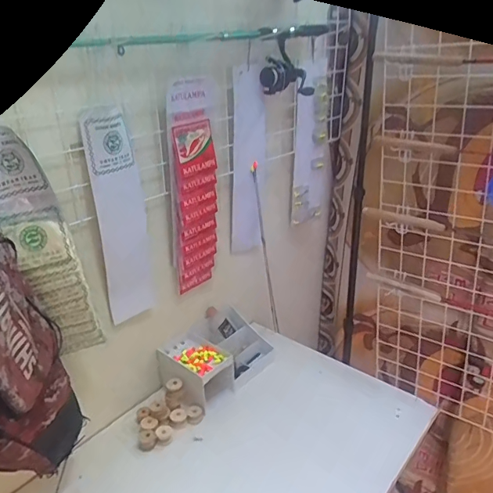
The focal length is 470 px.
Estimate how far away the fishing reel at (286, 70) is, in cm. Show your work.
Edge pixels: (281, 35), (281, 92)
Real span ≈ 12.3 cm
Span in the image = 92 - 35 = 57 px
Depth = focal length · real span / span in the image = 470 · 12.3 / 57 = 101.4 cm
